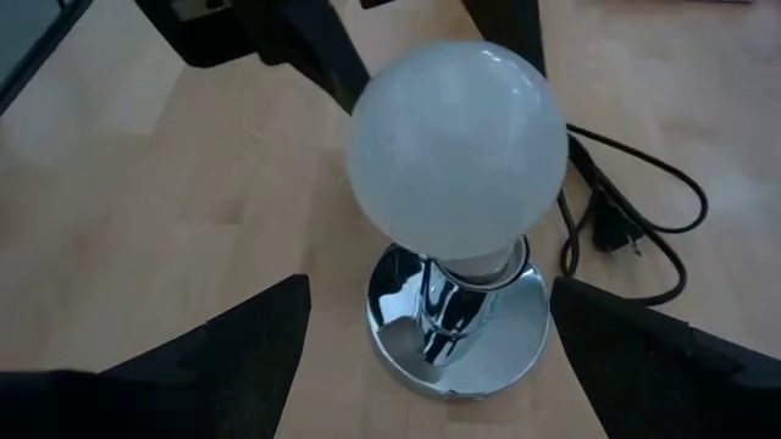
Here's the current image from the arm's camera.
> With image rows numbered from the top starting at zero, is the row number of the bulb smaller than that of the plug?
Yes.
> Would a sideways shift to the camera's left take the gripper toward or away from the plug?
Away from.
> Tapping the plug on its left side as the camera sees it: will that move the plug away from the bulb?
Yes.
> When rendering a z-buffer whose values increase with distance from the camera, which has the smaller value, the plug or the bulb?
The bulb.
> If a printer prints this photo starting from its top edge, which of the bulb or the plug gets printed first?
The bulb.
